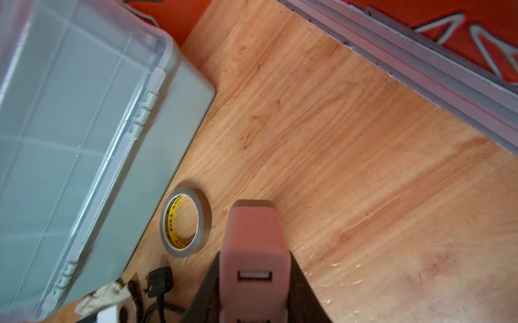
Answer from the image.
### How far does the tape roll @ [179, 249] lie from the point of view of this shot?
approximately 276 mm

### Let's figure out how wide the plug @ [159, 278] is.
approximately 38 mm

### How far does the camera sit from the plug @ [159, 278]?
approximately 286 mm

